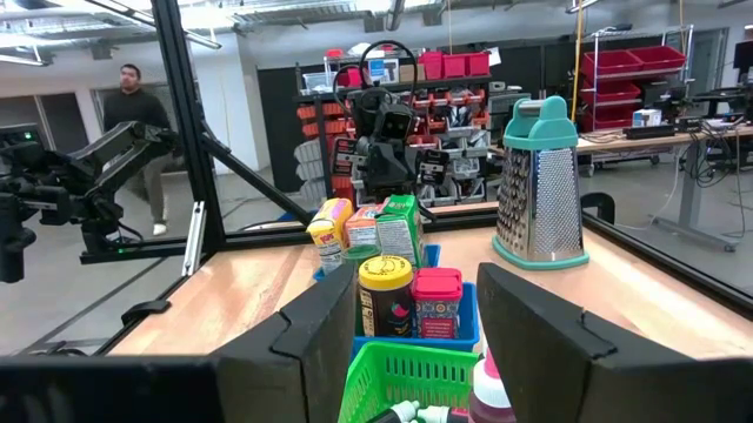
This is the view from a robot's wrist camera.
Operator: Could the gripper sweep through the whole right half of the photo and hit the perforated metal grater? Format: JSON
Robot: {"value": "yes"}
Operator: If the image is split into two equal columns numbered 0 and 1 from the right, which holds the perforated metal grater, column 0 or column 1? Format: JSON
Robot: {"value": "column 0"}
